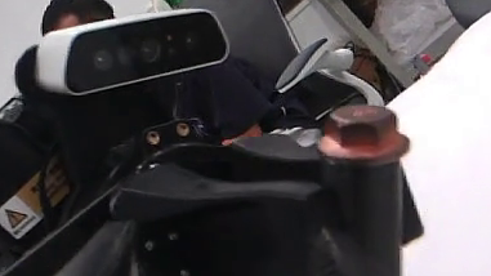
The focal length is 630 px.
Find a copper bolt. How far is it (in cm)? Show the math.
Pixel: (361, 133)
Endpoints: (325, 134), (402, 134)
Span in the image = 402 - 325 = 77 px
Physical span ~ 1.6 cm
Depth = focal length * physical span / span in the image = 630 * 1.6 / 77 = 13.1 cm
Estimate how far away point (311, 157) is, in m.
0.145
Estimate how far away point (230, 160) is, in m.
0.168
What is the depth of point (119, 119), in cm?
20.3
